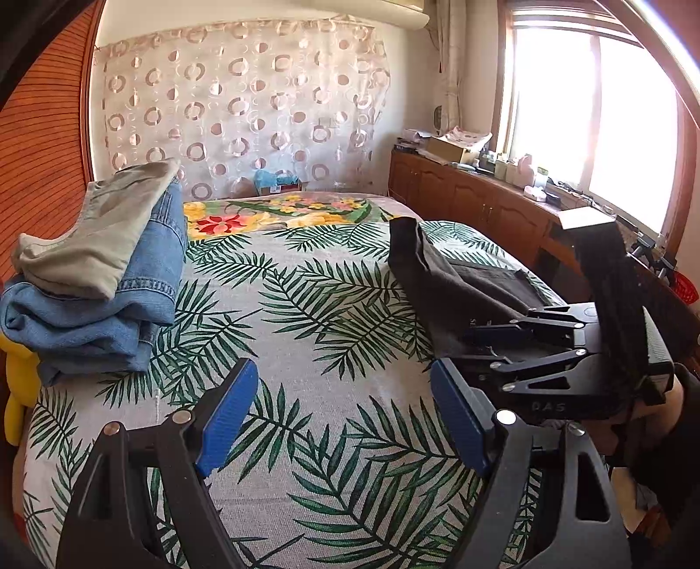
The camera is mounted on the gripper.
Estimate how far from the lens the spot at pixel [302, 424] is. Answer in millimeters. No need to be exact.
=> 171
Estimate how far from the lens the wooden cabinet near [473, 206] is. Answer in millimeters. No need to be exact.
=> 1463
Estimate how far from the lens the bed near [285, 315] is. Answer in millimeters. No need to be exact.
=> 258
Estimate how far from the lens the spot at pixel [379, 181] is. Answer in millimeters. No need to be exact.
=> 2193
